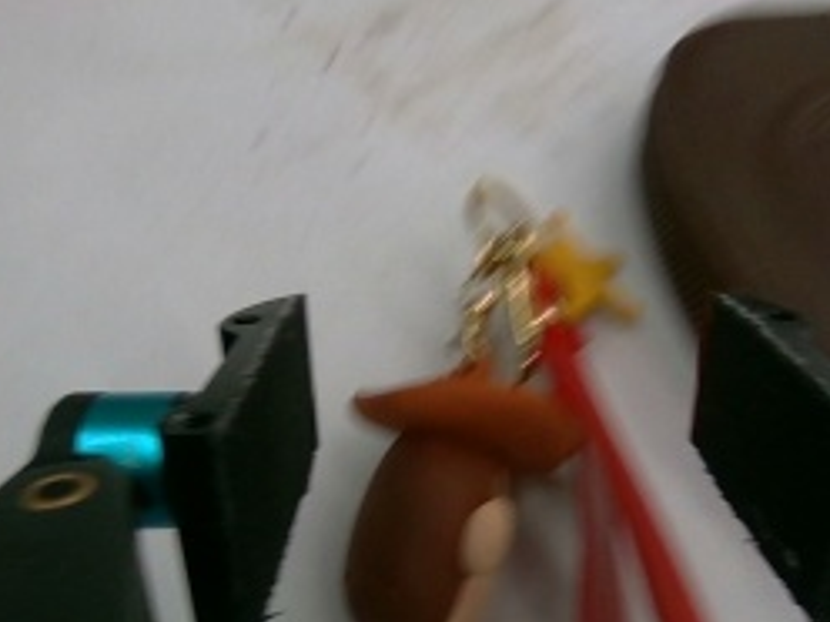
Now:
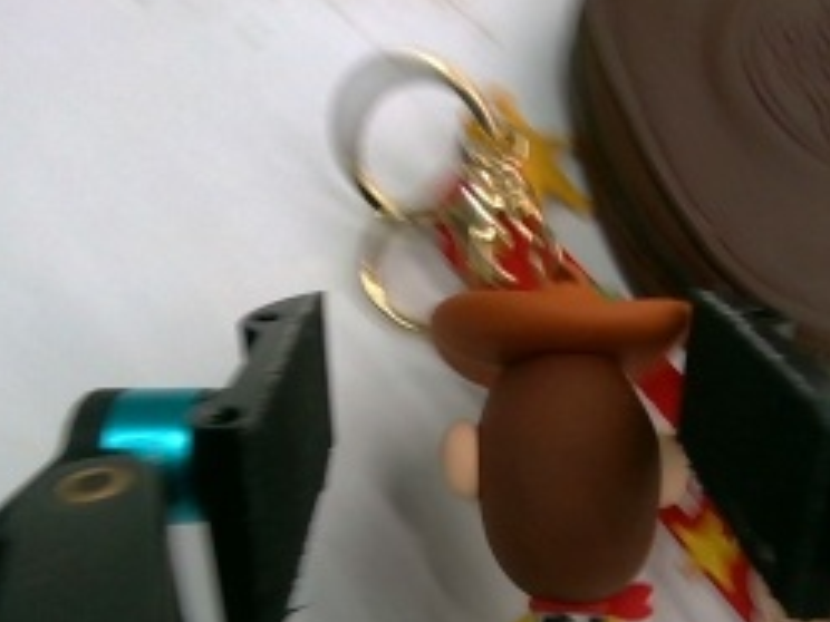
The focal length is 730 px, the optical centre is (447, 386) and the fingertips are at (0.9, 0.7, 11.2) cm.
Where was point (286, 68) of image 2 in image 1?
[366, 192]
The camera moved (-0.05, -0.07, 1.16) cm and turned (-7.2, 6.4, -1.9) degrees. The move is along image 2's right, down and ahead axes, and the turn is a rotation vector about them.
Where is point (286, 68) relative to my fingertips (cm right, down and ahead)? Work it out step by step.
Match in image 1: (366, 192)
Lens distortion: small, but the shift is too small to rely on once the turn is undone
Depth by eye ≈ 17.2 cm
Right of the camera = (x − centre x) × depth / focal length = (286 − 447) × 17.2 / 730 = -3.8 cm
Down from the camera = (y − centre y) × depth / focal length = (68 − 386) × 17.2 / 730 = -7.5 cm
From the fingertips = (right, down, depth) − fingertips = (-3.8, -7.5, 17.2) − (0.9, 0.7, 11.2) = (-4.7, -8.2, 6.0) cm
If I closed now, would that point be between the fingertips? no
